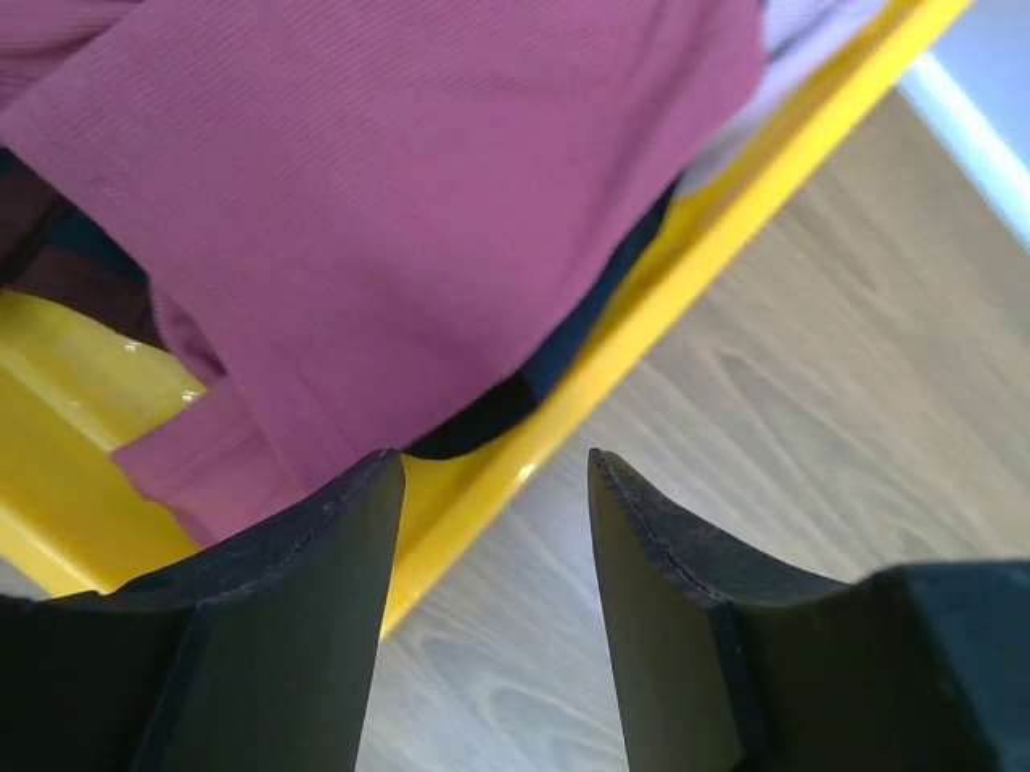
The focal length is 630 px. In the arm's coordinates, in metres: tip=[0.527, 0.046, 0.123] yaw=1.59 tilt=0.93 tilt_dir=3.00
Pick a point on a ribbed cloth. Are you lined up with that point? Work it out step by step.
Ribbed cloth: at (366, 197)
Spot straight below the gripper: (471, 452)
Error right in the picture ≈ -0.031 m
Error up in the picture ≈ 0.071 m
Picture right, in the arm's axes = (cos(yaw), sin(yaw)) = (cos(1.59), sin(1.59)) = (-0.019, 1.000)
Picture up, in the arm's axes = (-sin(yaw), cos(yaw)) = (-1.000, -0.019)
Move = error right * picture right + error up * picture up = -0.031 * (-0.019, 1.000) + 0.071 * (-1.000, -0.019) = (-0.070, -0.032) m
Goal = tip + move = (0.527, 0.046) + (-0.070, -0.032) = (0.457, 0.014) m
Distance to move = sqrt((-0.070)^2 + (-0.032)^2) = 0.077 m
Lined up (within 0.02 m)? 0.077 >= 0.02, so no
